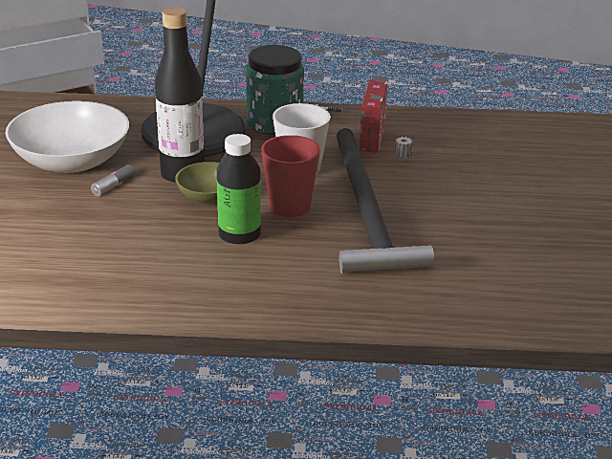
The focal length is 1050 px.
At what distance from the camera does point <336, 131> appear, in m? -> about 1.55 m
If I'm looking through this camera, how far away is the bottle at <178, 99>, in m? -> about 1.35 m
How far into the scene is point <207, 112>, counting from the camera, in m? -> about 1.56 m
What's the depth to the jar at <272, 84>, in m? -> about 1.49 m
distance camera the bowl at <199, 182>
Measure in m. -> about 1.41 m
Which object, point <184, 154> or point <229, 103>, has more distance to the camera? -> point <229, 103>
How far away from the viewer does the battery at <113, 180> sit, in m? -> about 1.39 m
